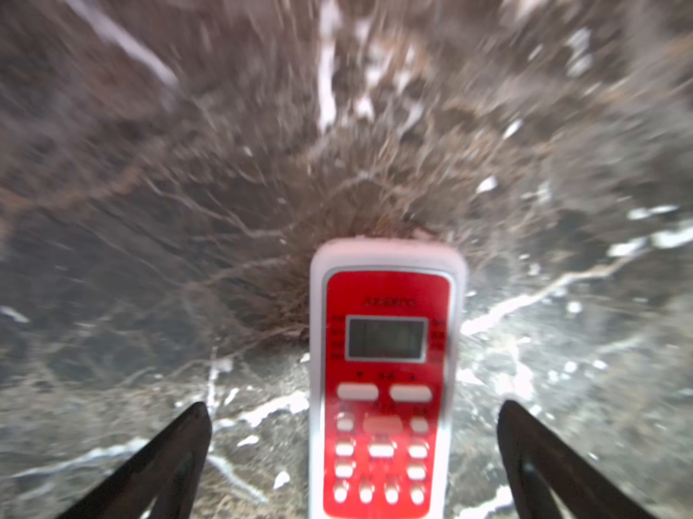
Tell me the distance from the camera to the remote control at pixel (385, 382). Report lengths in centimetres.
10.7
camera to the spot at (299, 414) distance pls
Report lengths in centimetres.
12.8
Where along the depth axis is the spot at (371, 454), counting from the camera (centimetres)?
11.2
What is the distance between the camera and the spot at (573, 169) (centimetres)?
10.6
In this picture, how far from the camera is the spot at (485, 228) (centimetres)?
11.1
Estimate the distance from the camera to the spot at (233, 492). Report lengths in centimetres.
13.5
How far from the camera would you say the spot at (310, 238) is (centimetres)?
11.3
